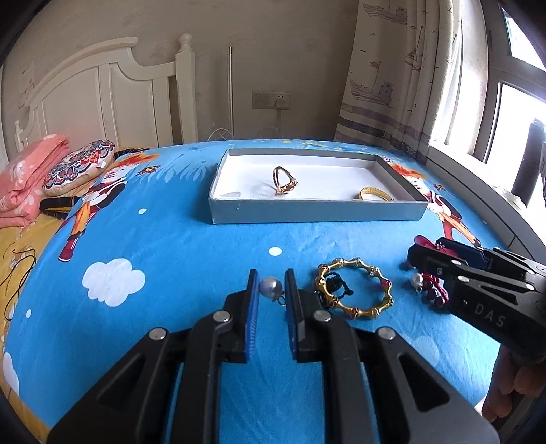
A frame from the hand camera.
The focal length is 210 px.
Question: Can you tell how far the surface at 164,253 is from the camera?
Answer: 7.7 in

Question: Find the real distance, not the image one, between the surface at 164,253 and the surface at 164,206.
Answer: 3.7 in

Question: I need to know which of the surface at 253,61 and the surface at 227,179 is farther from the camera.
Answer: the surface at 253,61

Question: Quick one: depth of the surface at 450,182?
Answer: 14.7 in

